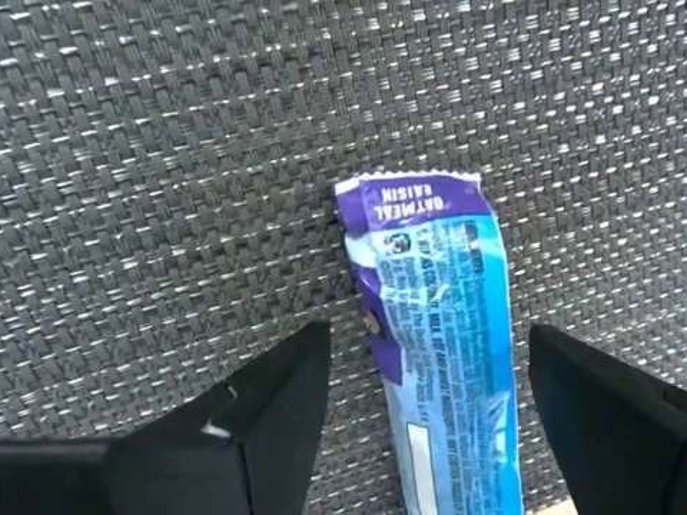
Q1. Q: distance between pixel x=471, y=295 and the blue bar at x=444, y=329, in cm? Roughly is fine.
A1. 1 centimeter

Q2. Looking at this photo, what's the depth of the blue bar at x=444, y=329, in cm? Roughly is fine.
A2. 9 centimeters

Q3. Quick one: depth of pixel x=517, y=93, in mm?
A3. 96 millimeters

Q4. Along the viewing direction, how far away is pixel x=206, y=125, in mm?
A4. 90 millimeters

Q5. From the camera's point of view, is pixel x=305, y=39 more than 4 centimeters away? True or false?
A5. true

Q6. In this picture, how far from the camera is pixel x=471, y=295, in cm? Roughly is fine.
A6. 9 centimeters

